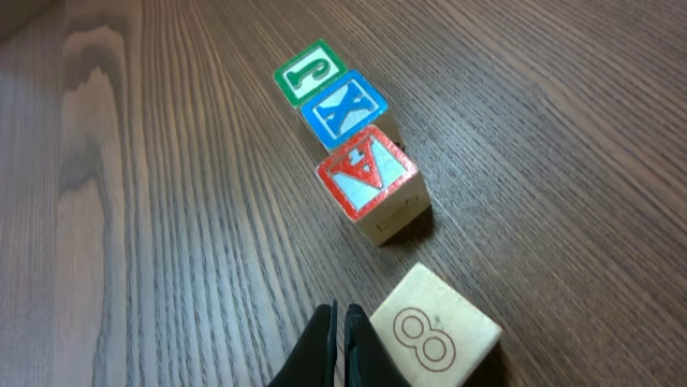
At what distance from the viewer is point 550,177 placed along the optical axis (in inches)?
5.17

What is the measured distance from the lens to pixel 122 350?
0.555 ft

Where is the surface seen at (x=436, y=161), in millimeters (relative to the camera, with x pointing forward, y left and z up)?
(151, -42, 13)

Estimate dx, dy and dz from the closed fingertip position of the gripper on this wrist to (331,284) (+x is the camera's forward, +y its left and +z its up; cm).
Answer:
(5.0, 0.4, -0.3)

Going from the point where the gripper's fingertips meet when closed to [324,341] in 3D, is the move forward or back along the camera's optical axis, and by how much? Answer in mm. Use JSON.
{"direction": "back", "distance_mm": 24}

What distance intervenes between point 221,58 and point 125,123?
0.283 ft

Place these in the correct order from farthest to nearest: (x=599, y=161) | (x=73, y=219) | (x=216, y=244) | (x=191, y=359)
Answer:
(x=73, y=219)
(x=216, y=244)
(x=191, y=359)
(x=599, y=161)

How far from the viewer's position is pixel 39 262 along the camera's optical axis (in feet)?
0.729

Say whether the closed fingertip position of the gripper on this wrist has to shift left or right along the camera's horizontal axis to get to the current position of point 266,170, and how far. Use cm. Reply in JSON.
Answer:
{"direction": "left", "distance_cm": 3.8}

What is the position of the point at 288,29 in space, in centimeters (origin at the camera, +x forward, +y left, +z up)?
(22.7, 3.4, 10.7)

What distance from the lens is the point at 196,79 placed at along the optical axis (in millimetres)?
242

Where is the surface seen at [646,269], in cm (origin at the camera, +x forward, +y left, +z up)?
(10.9, -9.7, -2.4)

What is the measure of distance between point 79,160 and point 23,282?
8.8 centimetres

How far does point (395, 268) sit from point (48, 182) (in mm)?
270

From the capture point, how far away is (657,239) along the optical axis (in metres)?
0.112

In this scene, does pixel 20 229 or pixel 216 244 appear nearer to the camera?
pixel 216 244

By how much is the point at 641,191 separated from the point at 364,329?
0.111m

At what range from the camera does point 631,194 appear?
119mm

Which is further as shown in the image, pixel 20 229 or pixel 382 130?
pixel 20 229

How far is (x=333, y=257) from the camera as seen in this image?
0.491 feet

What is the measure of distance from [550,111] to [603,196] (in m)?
0.041

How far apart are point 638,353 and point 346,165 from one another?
0.107 meters

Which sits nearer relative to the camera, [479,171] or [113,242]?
[479,171]

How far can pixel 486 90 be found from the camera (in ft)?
0.513

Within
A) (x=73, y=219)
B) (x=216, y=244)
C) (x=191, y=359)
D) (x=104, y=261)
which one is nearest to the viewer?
(x=191, y=359)

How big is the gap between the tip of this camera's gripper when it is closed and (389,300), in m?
0.018

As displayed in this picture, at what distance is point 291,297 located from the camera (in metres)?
0.149
